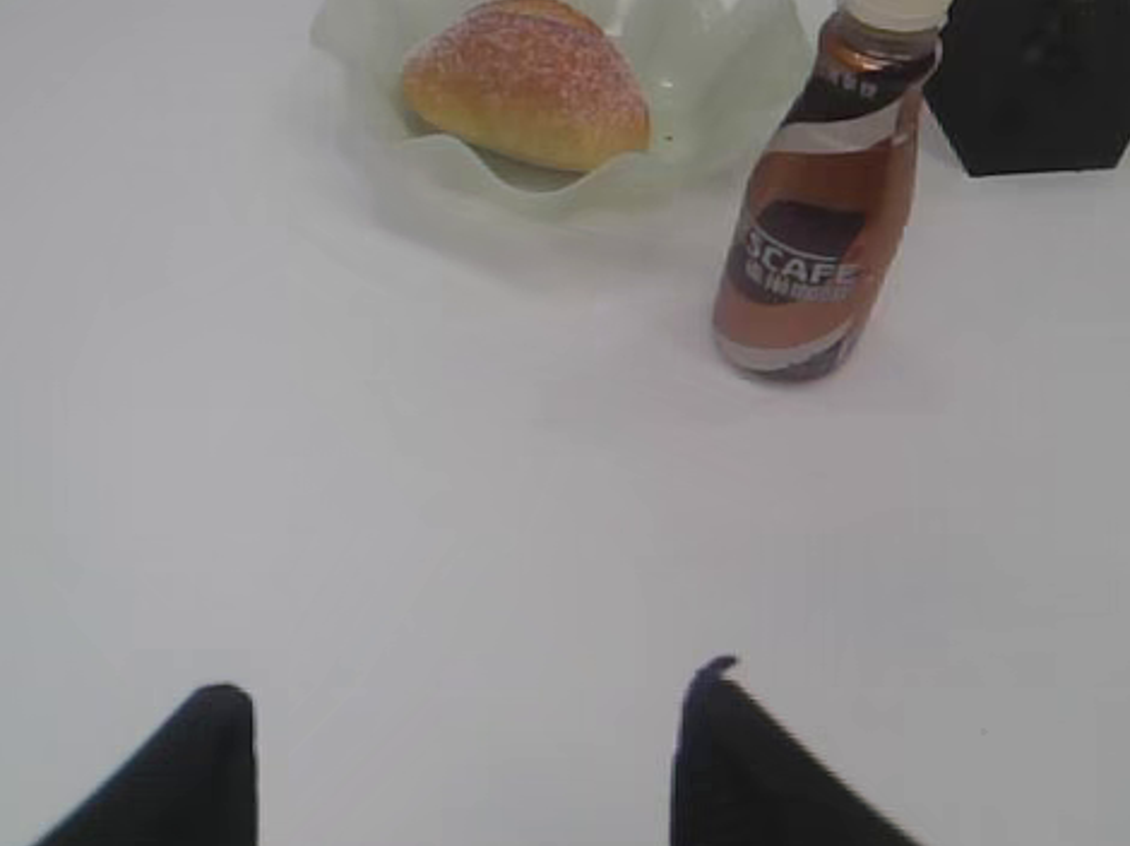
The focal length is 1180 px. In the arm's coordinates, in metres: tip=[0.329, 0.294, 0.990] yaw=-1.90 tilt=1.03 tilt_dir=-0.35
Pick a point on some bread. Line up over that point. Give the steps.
Bread: at (525, 75)
Where the gripper would land: below the image
Error right in the image ≈ 0.036 m
Error up in the image ≈ 0.378 m
Image right, in the arm's axes = (cos(yaw), sin(yaw)) = (cos(-1.90), sin(-1.90)) = (-0.323, -0.946)
Image up, in the arm's axes = (-sin(yaw), cos(yaw)) = (0.946, -0.323)
Move = error right · image right + error up · image up = 0.036 · (-0.323, -0.946) + 0.378 · (0.946, -0.323) = (0.346, -0.156) m
Goal = tip + move = (0.329, 0.294) + (0.346, -0.156) = (0.675, 0.138) m
Length of the move = √(0.346² + (-0.156)²) = 0.380 m
Lined up before the move (within 0.02 m)? 0.380 ≥ 0.02, so no
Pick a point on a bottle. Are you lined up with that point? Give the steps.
Bottle: at (830, 188)
Where the gripper would land: below the image
Error right in the image ≈ 0.128 m
Error up in the image ≈ 0.260 m
Image right, in the arm's axes = (cos(yaw), sin(yaw)) = (cos(-1.90), sin(-1.90)) = (-0.323, -0.946)
Image up, in the arm's axes = (-sin(yaw), cos(yaw)) = (0.946, -0.323)
Move = error right · image right + error up · image up = 0.128 · (-0.323, -0.946) + 0.260 · (0.946, -0.323) = (0.205, -0.205) m
Goal = tip + move = (0.329, 0.294) + (0.205, -0.205) = (0.534, 0.089) m
Length of the move = √(0.205² + (-0.205)²) = 0.290 m
Lined up (within 0.02 m)? 0.290 ≥ 0.02, so no
